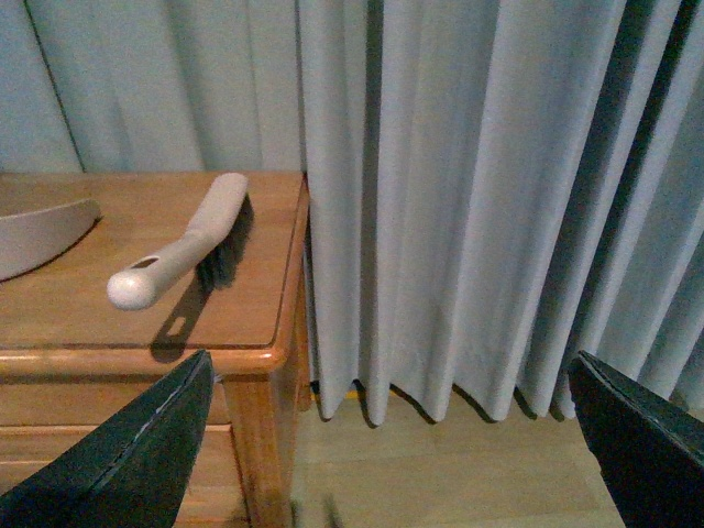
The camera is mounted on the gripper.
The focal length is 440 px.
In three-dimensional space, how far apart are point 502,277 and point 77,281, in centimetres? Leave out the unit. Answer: 63.2
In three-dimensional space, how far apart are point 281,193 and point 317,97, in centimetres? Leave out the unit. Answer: 13.7
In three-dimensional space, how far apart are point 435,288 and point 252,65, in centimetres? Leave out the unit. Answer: 46.4
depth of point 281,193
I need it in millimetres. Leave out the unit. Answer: 596
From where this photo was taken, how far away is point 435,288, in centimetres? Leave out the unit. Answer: 78.4
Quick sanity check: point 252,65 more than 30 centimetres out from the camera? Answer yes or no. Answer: yes
